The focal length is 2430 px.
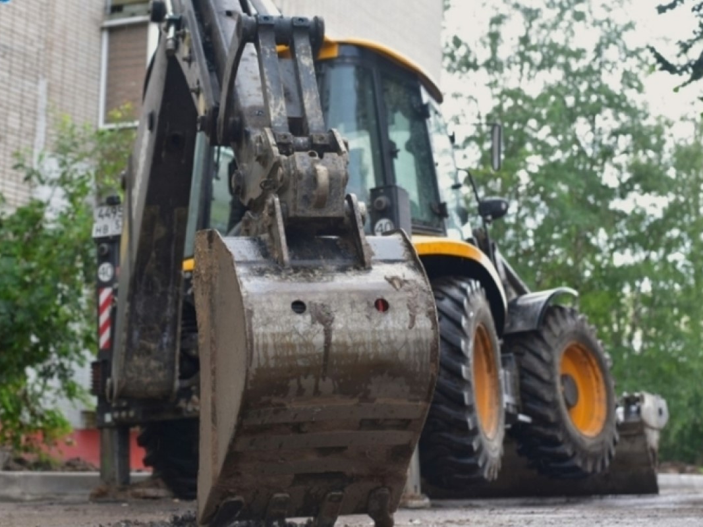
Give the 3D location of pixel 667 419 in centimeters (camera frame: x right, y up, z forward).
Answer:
(306, -152, 2364)

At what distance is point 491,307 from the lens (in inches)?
706

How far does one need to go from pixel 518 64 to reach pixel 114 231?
1292 inches

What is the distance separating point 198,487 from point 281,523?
0.70m

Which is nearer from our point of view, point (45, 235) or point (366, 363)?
point (366, 363)

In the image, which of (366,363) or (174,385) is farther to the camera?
(174,385)

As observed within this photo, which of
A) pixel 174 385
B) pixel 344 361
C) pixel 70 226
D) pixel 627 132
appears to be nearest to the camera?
pixel 344 361

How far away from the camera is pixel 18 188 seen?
95.9 ft

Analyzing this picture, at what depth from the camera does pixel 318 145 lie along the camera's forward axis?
28.3ft

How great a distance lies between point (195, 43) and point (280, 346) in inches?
148

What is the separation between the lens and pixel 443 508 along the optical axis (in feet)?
52.5

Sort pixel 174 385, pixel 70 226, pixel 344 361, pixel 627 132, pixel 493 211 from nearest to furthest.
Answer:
pixel 344 361 → pixel 174 385 → pixel 493 211 → pixel 70 226 → pixel 627 132

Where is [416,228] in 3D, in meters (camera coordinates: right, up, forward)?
(0.46, 0.24, 17.10)

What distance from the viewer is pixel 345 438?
771 cm

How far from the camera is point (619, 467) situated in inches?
862

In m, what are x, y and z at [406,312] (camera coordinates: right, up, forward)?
(0.17, -0.15, 7.67)

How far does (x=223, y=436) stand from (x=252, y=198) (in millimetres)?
1359

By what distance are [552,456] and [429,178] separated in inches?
96.9

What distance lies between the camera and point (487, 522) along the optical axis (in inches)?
496

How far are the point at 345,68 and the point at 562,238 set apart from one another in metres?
27.6

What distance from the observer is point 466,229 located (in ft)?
61.6

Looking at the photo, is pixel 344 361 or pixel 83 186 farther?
pixel 83 186

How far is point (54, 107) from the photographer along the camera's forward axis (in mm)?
30609
